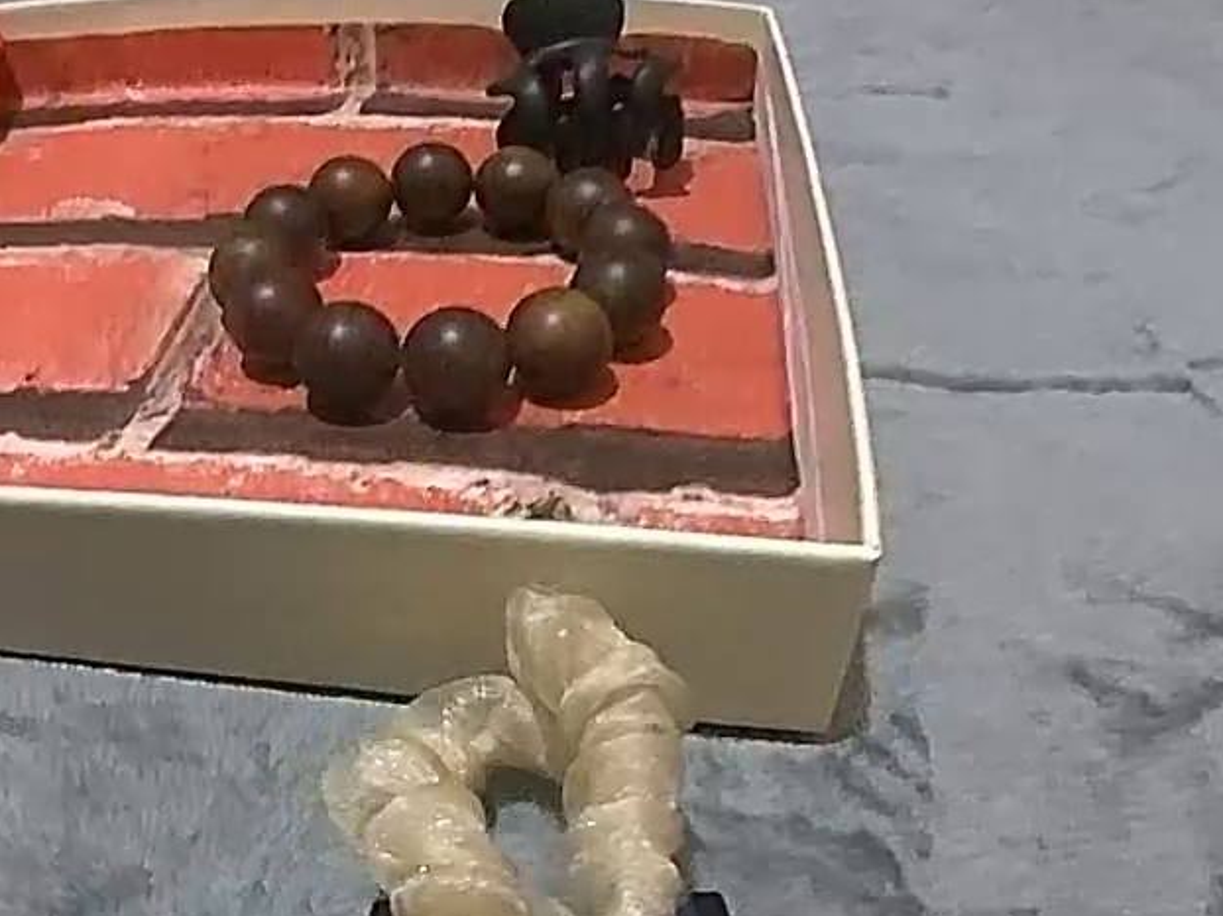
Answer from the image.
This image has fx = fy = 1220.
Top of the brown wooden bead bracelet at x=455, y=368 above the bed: 1.7 centimeters
